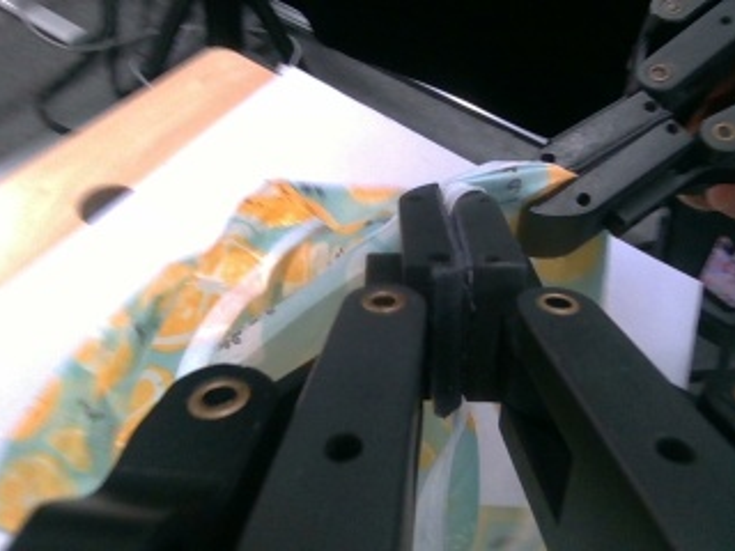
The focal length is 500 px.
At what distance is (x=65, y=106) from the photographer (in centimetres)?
128.7

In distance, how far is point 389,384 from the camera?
0.202 ft

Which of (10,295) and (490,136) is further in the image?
(490,136)

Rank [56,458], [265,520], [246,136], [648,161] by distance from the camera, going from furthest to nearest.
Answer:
[246,136] > [56,458] > [648,161] > [265,520]

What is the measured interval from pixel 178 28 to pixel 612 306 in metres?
1.307

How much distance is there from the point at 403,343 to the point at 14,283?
0.383 metres

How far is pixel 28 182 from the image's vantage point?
442 millimetres

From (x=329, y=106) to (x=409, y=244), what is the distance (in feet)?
1.557

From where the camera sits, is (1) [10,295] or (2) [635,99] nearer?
(2) [635,99]

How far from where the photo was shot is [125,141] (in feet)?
1.597

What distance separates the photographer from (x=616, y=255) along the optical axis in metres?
0.481

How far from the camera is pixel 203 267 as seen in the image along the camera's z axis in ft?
1.311

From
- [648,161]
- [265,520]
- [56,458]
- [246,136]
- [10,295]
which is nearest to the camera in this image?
[265,520]

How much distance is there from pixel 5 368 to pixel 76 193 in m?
0.174

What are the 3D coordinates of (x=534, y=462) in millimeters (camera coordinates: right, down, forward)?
(25, 28, 73)

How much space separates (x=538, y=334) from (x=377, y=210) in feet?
1.323

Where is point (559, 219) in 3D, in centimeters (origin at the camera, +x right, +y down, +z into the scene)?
(5.1, -1.5, 12.8)

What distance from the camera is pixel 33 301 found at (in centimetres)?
35.6

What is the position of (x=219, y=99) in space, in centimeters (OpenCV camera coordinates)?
(-15.6, -18.7, 54.1)

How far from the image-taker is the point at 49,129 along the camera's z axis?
123.5 centimetres

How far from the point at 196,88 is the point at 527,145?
1134 millimetres

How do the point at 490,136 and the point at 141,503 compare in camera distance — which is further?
the point at 490,136

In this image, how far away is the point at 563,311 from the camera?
75 mm
